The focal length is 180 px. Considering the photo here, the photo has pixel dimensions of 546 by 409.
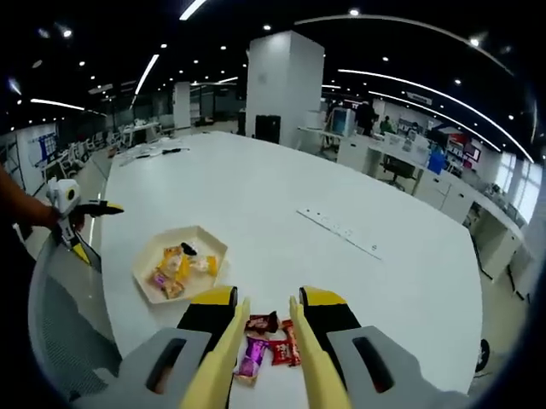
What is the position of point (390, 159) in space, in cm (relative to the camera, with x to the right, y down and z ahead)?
(208.7, -85.4, 253.6)

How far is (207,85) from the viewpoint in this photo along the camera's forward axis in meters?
4.976

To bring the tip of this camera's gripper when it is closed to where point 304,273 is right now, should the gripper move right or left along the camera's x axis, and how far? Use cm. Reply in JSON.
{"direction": "right", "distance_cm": 6.0}

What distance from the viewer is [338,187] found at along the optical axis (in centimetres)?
73.4

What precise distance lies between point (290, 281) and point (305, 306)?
0.273m

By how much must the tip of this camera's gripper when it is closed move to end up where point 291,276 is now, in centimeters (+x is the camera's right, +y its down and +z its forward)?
(3.2, 8.2, 21.9)

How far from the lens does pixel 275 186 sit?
2.274 feet

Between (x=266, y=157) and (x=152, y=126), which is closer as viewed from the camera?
(x=266, y=157)

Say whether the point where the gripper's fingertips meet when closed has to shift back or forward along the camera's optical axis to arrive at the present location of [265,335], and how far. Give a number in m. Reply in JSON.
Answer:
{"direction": "forward", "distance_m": 0.107}

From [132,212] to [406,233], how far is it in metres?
0.927

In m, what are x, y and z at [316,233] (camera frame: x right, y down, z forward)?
(0.123, 0.066, 0.466)

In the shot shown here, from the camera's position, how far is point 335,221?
0.519 m

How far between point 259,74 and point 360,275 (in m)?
3.331

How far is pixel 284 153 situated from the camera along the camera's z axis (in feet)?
3.647

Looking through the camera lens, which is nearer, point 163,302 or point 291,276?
point 163,302

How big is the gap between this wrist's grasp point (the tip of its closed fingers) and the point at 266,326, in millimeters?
163

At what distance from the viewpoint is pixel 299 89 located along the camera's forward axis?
2.491 metres

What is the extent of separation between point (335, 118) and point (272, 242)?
2.365 metres

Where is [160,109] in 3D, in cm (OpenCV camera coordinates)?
(-361.4, -330.8, 451.0)

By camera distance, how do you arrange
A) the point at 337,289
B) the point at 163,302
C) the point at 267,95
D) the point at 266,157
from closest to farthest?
the point at 163,302 → the point at 337,289 → the point at 266,157 → the point at 267,95

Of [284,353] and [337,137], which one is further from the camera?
[337,137]

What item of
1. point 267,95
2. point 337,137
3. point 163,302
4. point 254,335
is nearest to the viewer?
point 254,335

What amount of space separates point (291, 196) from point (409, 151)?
6.758 ft

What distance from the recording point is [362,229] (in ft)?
1.602

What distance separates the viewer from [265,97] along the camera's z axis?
2.640 metres

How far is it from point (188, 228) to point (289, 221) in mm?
270

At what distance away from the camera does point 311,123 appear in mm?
2457
